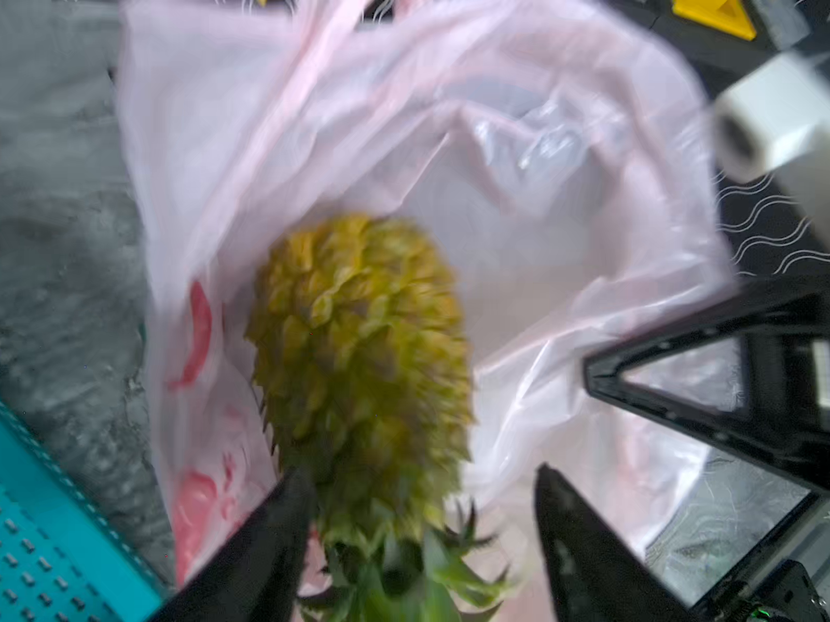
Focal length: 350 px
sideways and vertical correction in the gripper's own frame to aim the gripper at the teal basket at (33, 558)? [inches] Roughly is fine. left 9 and down 6
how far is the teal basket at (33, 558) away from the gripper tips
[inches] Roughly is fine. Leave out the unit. 11
